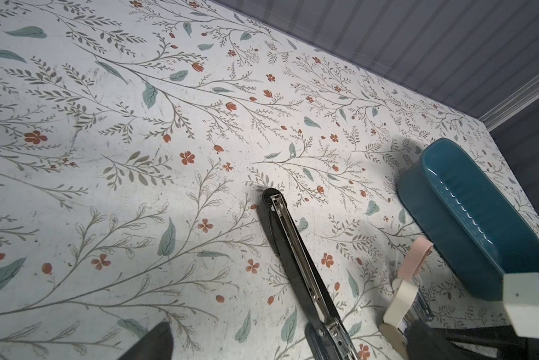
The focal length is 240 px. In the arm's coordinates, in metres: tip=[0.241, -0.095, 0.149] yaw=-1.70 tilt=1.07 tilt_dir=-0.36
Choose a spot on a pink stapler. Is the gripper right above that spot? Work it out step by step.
Pink stapler: at (419, 254)
Going straight down, the gripper lands at: (223, 348)
Gap right in the image: about 0.197 m
Gap up in the image: about 0.083 m
Image right, in the arm's axes = (cos(yaw), sin(yaw)) = (cos(-1.70), sin(-1.70)) = (-0.129, -0.992)
Image up, in the arm's axes = (-sin(yaw), cos(yaw)) = (0.992, -0.129)
Move = gap right * image right + gap up * image up = 0.197 * (-0.129, -0.992) + 0.083 * (0.992, -0.129) = (0.057, -0.206) m
Target = tip + move = (0.241, -0.095) + (0.057, -0.206) = (0.298, -0.301) m
Distance to move = sqrt(0.057^2 + (-0.206)^2) = 0.214 m
Lined up (within 0.02 m)? 0.214 >= 0.02, so no
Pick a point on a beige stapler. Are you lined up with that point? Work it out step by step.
Beige stapler: at (400, 298)
Going straight down, the gripper lands at: (223, 348)
Gap right in the image: about 0.154 m
Gap up in the image: about 0.037 m
Image right, in the arm's axes = (cos(yaw), sin(yaw)) = (cos(-1.70), sin(-1.70)) = (-0.129, -0.992)
Image up, in the arm's axes = (-sin(yaw), cos(yaw)) = (0.992, -0.129)
Move = gap right * image right + gap up * image up = 0.154 * (-0.129, -0.992) + 0.037 * (0.992, -0.129) = (0.017, -0.158) m
Target = tip + move = (0.241, -0.095) + (0.017, -0.158) = (0.258, -0.253) m
Distance to move = sqrt(0.017^2 + (-0.158)^2) = 0.159 m
Lined up (within 0.02 m)? 0.159 >= 0.02, so no
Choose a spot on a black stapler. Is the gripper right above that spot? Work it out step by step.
Black stapler: at (302, 257)
Going straight down, the gripper lands at: (223, 348)
Gap right in the image: about 0.065 m
Gap up in the image: about 0.074 m
Image right, in the arm's axes = (cos(yaw), sin(yaw)) = (cos(-1.70), sin(-1.70)) = (-0.129, -0.992)
Image up, in the arm's axes = (-sin(yaw), cos(yaw)) = (0.992, -0.129)
Move = gap right * image right + gap up * image up = 0.065 * (-0.129, -0.992) + 0.074 * (0.992, -0.129) = (0.065, -0.074) m
Target = tip + move = (0.241, -0.095) + (0.065, -0.074) = (0.306, -0.169) m
Distance to move = sqrt(0.065^2 + (-0.074)^2) = 0.098 m
Lined up (within 0.02 m)? 0.098 >= 0.02, so no
